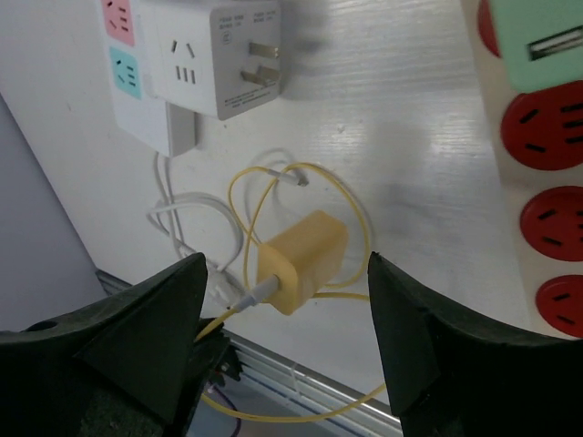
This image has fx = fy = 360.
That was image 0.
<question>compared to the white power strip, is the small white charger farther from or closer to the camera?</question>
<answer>closer</answer>
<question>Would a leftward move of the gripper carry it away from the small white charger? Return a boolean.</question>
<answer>false</answer>
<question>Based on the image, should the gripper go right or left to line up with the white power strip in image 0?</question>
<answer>left</answer>
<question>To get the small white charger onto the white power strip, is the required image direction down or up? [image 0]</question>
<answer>down</answer>
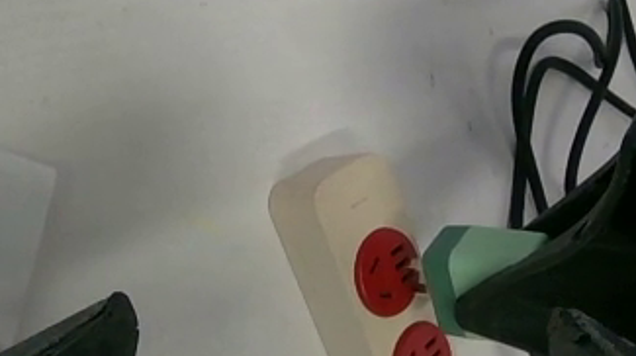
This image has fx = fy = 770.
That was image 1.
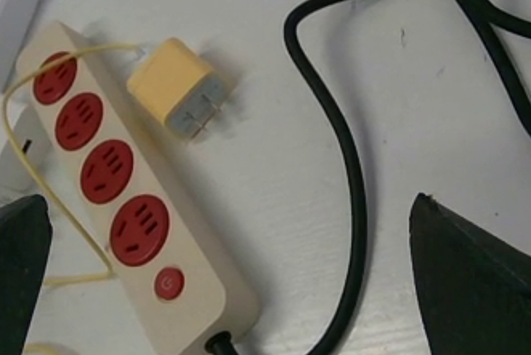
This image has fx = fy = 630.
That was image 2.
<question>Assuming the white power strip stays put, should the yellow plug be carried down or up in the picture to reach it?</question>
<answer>down</answer>
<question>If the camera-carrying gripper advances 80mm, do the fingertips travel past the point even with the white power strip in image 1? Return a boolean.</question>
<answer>false</answer>
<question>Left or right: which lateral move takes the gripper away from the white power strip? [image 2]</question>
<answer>right</answer>
